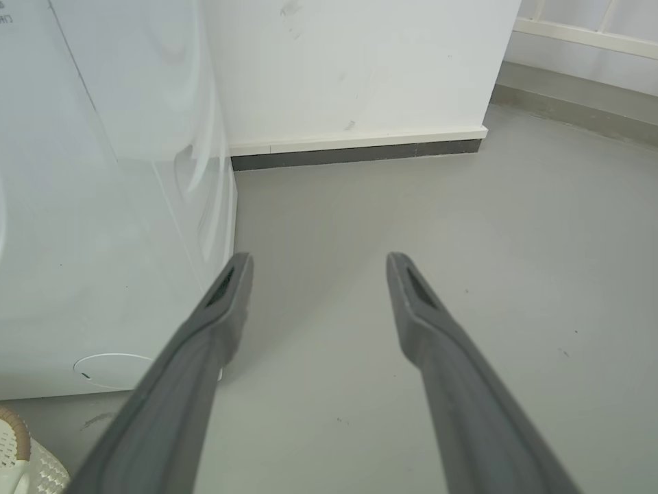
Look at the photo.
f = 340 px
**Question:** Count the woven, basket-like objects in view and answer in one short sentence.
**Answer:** There is one woven, basket-like object in view.

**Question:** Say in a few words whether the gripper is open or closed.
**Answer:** The gripper is open.

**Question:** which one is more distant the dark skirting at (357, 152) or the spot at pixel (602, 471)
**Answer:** Probably the dark skirting at (357, 152).

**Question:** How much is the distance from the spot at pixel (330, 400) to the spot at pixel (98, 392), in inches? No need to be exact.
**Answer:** That's roughly 14 in.

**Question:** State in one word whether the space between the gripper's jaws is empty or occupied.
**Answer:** Empty

